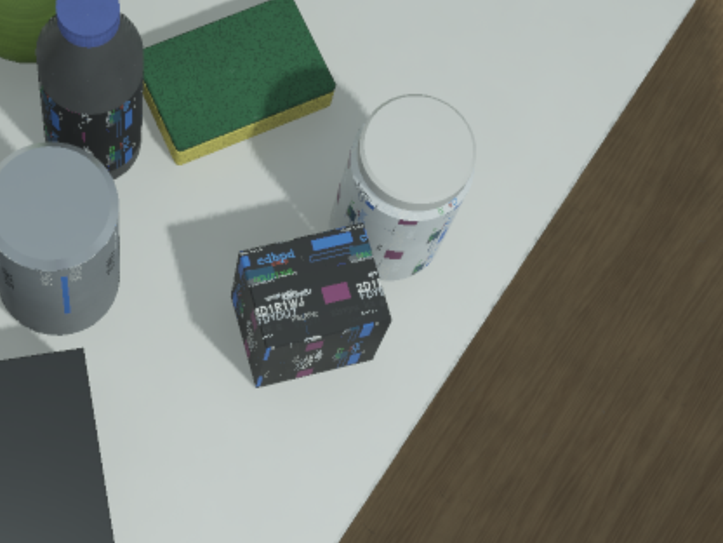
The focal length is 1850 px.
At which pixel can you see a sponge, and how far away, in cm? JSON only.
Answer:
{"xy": [235, 79], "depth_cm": 101.8}

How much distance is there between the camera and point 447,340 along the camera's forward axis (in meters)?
1.016

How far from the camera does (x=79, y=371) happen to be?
91.8 cm

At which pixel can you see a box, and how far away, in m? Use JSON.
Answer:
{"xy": [310, 305], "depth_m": 0.930}

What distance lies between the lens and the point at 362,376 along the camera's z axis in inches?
39.53

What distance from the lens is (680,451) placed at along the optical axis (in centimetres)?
177.3

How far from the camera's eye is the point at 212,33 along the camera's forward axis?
102.5cm

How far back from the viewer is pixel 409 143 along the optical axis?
2.998ft

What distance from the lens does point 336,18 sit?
1.068 m

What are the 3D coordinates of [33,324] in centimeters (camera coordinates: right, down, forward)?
(-17.3, 2.8, 97.2)

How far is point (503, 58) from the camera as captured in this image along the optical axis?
107.3 centimetres
